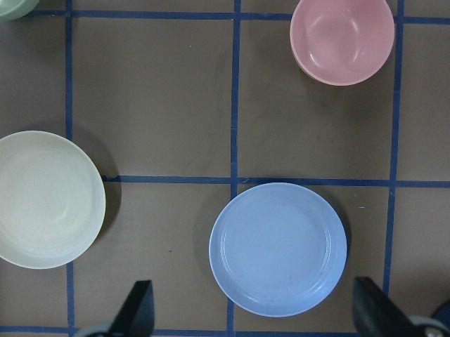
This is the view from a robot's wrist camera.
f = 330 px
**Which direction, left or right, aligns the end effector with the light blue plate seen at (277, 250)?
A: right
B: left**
A

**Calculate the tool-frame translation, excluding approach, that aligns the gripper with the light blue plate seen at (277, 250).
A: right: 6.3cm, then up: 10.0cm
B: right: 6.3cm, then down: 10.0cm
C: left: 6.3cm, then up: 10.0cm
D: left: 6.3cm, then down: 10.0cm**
B

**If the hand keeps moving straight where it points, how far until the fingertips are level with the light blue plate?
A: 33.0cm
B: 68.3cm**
A

